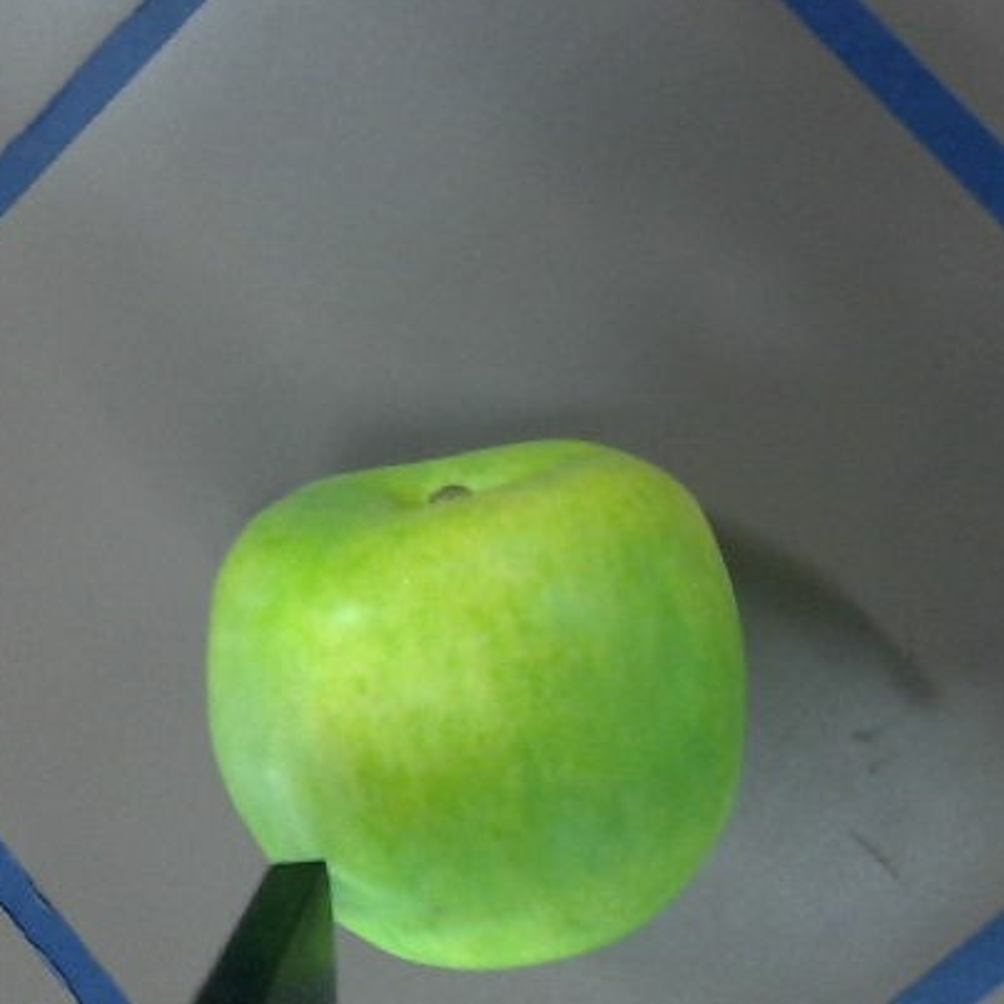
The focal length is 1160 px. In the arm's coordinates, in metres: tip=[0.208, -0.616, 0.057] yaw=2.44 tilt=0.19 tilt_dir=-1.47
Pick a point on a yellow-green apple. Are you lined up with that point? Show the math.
Yellow-green apple: pixel (479, 703)
Going straight down, the gripper lands at: (676, 882)
Offset right in the image ≈ -0.022 m
Offset up in the image ≈ 0.028 m
Image right, in the arm's axes = (cos(yaw), sin(yaw)) = (cos(2.44), sin(2.44)) = (-0.764, 0.645)
Image up, in the arm's axes = (-sin(yaw), cos(yaw)) = (-0.645, -0.764)
Move = offset right × image right + offset up × image up = -0.022 × (-0.764, 0.645) + 0.028 × (-0.645, -0.764) = (-0.001, -0.036) m
New position = tip + move = (0.208, -0.616) + (-0.001, -0.036) = (0.207, -0.652) m
Distance to move = √((-0.001)² + (-0.036)²) = 0.036 m
Lined up (within 0.02 m)? 0.036 ≥ 0.02, so no
